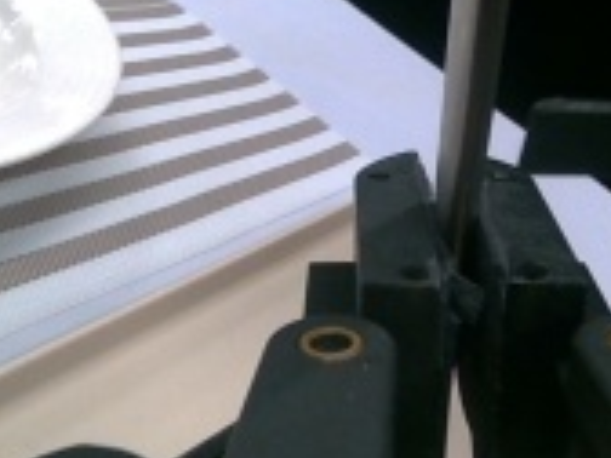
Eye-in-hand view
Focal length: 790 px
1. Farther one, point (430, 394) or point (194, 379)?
Point (194, 379) lies farther out.
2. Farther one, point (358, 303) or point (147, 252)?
Point (147, 252) lies farther out.
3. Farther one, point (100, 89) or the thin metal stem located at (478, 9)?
Point (100, 89) lies farther out.
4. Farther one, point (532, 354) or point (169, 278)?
Point (169, 278) lies farther out.
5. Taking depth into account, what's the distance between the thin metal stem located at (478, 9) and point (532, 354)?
Roughly 3.6 centimeters in a straight line.
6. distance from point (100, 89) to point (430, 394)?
My estimate is 23.9 centimeters.
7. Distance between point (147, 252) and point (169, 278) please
1.4 centimeters or so.
